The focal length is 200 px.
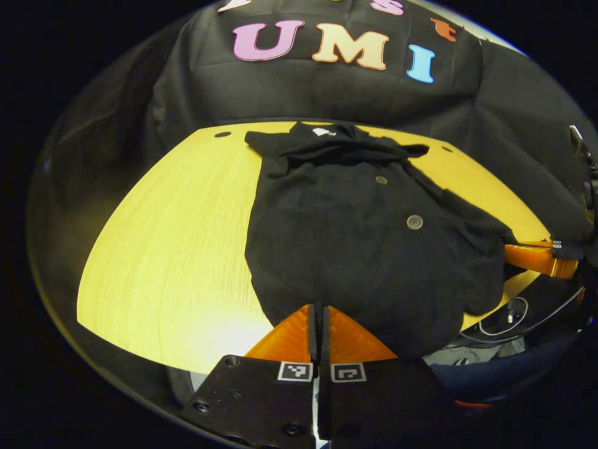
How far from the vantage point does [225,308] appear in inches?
6.32

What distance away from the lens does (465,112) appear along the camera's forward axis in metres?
0.563

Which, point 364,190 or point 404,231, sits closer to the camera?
point 404,231

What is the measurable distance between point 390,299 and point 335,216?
12.6 centimetres

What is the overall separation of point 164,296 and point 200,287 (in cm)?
4.7

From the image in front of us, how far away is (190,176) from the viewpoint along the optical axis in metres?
0.330

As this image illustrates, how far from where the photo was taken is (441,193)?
0.269m

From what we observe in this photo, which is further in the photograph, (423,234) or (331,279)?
(423,234)

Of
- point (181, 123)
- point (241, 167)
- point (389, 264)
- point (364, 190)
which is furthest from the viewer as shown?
point (181, 123)

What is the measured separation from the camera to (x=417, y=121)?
70.0 cm

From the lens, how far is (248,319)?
0.506 feet

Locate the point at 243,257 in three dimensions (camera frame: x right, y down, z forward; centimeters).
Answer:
(-6.0, 3.9, 20.4)

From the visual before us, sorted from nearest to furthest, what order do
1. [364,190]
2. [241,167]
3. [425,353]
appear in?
1. [425,353]
2. [364,190]
3. [241,167]

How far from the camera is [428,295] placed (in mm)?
154

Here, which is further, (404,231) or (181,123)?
(181,123)

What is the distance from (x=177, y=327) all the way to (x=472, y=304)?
0.312m

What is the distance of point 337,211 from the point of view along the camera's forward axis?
0.244 meters

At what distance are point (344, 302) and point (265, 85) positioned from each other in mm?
927

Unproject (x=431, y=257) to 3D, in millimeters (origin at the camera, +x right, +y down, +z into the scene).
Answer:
(151, 44, 187)

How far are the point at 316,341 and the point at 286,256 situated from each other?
11.1 cm

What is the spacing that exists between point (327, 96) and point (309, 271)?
2.814 feet

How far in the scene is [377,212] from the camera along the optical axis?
0.810 ft

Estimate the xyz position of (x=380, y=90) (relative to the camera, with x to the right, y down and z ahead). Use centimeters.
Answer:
(33.5, -68.2, 62.9)
